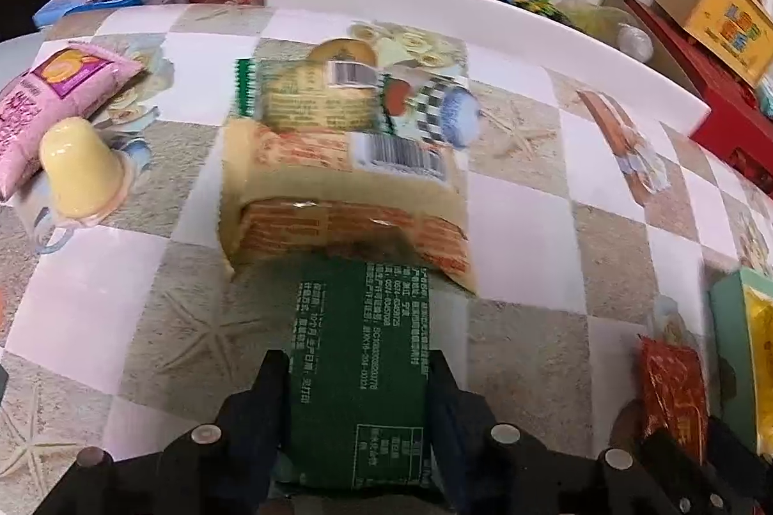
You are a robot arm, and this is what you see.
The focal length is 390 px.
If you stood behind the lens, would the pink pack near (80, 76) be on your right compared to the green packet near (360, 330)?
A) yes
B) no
B
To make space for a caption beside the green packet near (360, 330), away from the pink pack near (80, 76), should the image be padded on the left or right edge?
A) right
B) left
A
